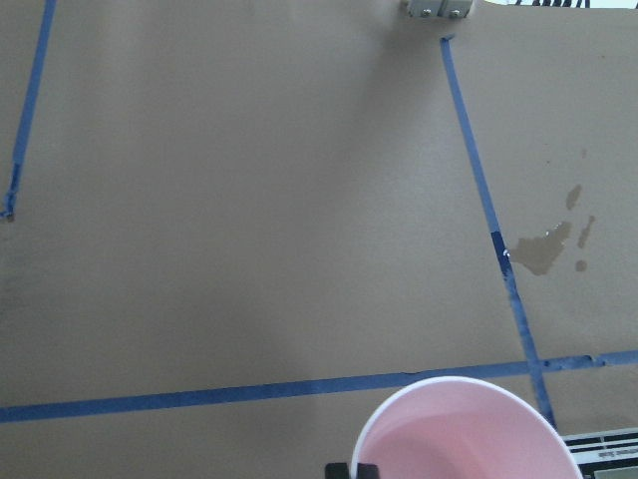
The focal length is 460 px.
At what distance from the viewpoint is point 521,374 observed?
0.346 metres

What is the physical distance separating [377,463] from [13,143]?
1.208ft

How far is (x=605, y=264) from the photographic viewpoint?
1.293ft

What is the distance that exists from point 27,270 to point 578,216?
1.480 ft

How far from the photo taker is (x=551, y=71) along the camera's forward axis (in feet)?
1.585

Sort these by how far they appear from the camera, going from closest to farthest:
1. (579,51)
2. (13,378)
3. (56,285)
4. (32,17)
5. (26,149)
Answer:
1. (13,378)
2. (56,285)
3. (26,149)
4. (32,17)
5. (579,51)

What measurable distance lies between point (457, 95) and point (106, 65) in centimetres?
33.0

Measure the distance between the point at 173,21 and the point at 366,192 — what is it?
0.840 feet

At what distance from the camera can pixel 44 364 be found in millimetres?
312

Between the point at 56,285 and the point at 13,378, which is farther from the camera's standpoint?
the point at 56,285

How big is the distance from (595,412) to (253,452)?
24.9 centimetres

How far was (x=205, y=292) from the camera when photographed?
345 millimetres

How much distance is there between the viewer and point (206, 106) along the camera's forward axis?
1.358 ft

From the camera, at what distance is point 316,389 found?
1.065 feet

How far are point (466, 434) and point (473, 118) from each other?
319mm

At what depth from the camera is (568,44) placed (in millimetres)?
504

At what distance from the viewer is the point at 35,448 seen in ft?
0.956

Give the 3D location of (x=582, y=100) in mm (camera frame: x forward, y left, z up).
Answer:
(471, -268, 145)

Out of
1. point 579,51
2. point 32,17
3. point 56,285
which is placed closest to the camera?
point 56,285

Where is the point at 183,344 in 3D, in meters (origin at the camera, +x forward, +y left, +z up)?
(0.328, 0.096, -0.072)

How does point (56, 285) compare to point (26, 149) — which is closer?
point (56, 285)

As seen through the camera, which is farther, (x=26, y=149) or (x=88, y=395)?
(x=26, y=149)

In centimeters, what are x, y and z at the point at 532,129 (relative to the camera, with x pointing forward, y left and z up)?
(44.7, -20.6, 10.9)
